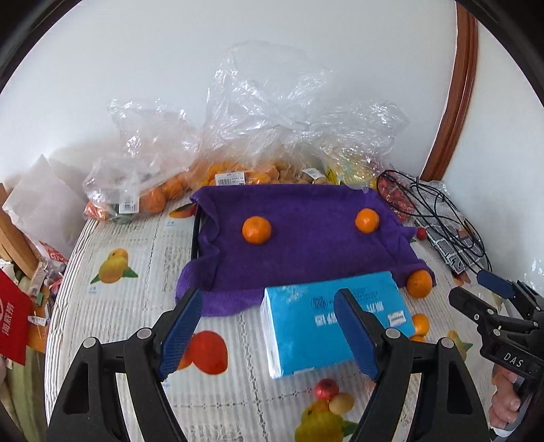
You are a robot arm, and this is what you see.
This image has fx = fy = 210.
Query: Can you tell how far the spot at (358, 91) is from the camera? Report lengths in cm. Return JSON.
Result: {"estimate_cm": 36.4}
Query: Can you tell how far the spot at (199, 98) is from the camera? Report lengths in cm. Return JSON.
Result: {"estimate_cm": 33.1}
Query: Can you tell how far the spot at (170, 197) is from the camera? Report lengths in cm. Return JSON.
Result: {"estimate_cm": 35.3}
